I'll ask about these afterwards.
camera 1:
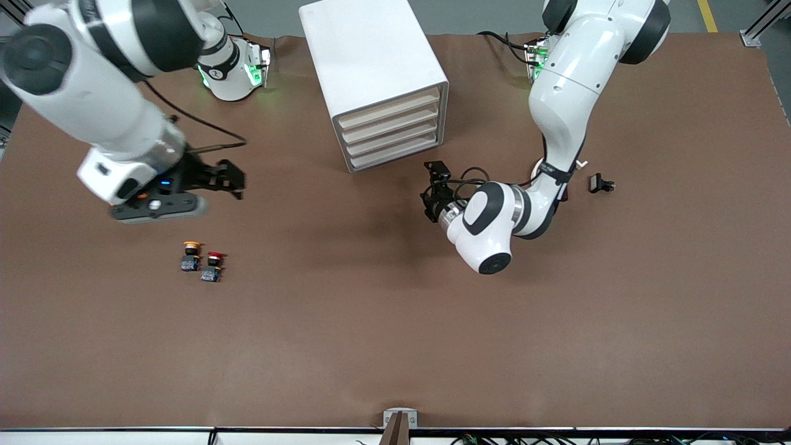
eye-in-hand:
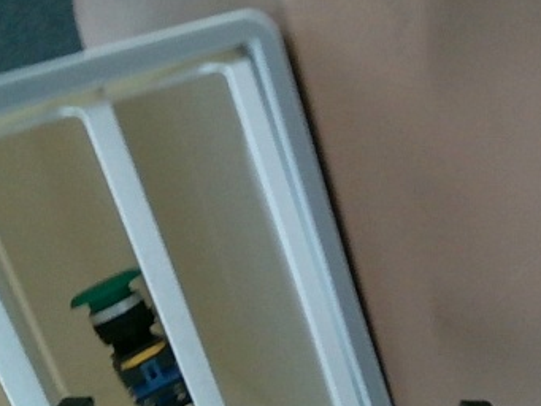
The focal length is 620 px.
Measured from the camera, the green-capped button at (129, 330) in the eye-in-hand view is 326 mm away.
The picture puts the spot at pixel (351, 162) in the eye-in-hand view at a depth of 271 mm.
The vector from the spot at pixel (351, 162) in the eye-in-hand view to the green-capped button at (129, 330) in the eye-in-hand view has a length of 148 mm.
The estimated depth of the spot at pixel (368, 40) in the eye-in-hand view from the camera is 230 mm.
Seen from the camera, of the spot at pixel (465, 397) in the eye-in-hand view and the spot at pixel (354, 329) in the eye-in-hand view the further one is the spot at pixel (354, 329) in the eye-in-hand view.
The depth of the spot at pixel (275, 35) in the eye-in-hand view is 280 mm.
